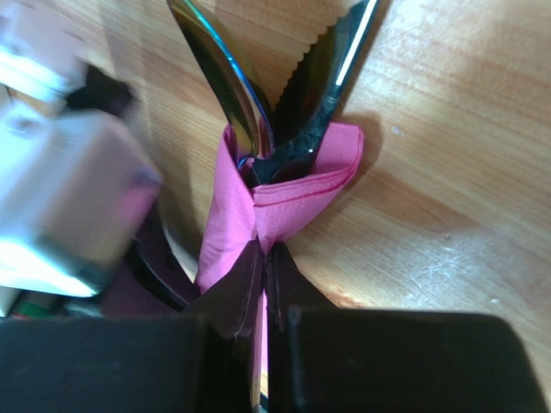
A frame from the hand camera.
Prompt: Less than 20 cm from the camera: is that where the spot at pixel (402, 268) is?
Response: yes

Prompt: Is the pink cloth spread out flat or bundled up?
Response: It is bundled up around the shiny cutlery.

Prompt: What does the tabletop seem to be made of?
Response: Light brown wood

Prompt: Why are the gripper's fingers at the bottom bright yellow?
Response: The gripper's fingers aren't yellow; they are black.

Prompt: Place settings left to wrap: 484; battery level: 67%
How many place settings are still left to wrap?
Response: There are 484 place settings left to wrap.

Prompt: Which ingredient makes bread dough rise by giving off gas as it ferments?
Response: Yeast

